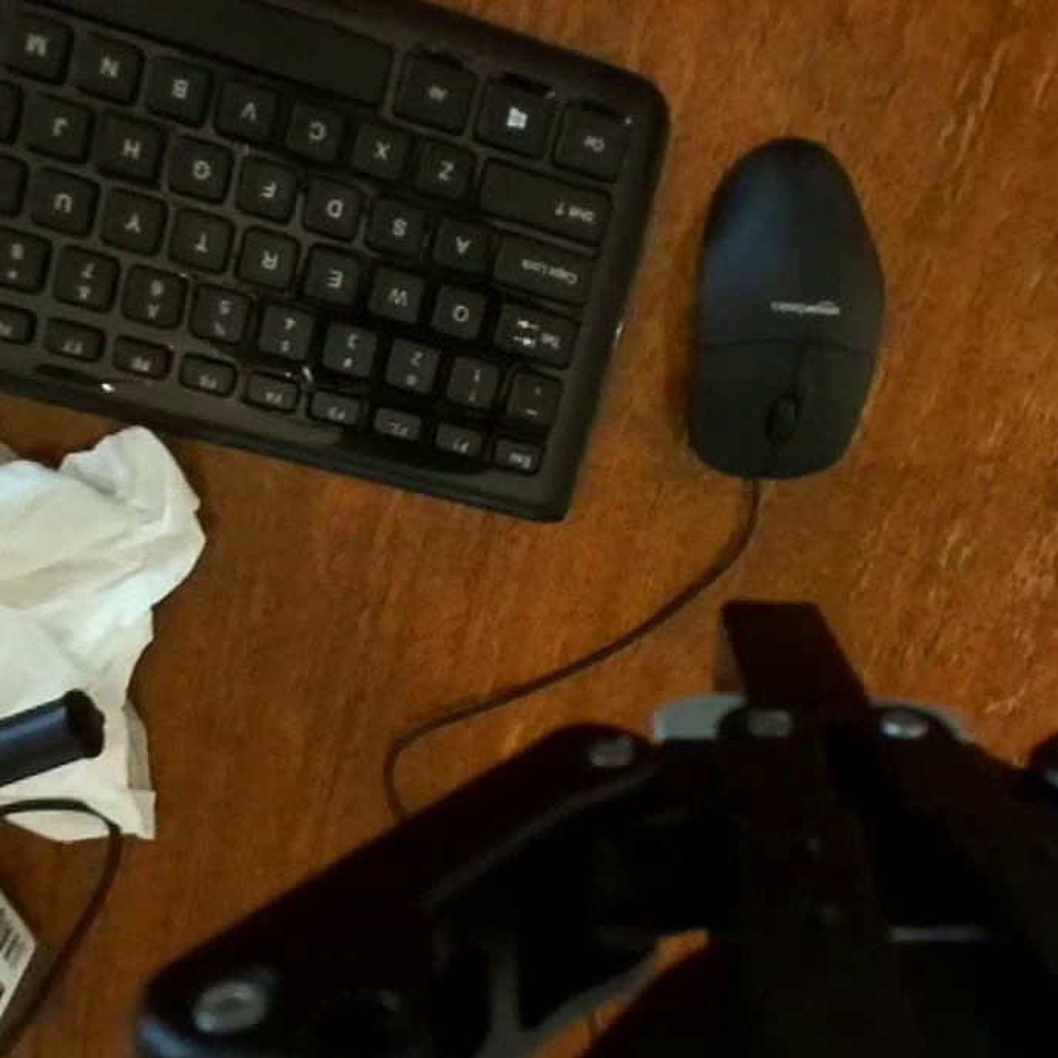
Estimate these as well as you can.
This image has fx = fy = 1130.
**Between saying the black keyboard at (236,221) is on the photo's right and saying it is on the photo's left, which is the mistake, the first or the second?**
the first

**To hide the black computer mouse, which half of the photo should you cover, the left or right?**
right

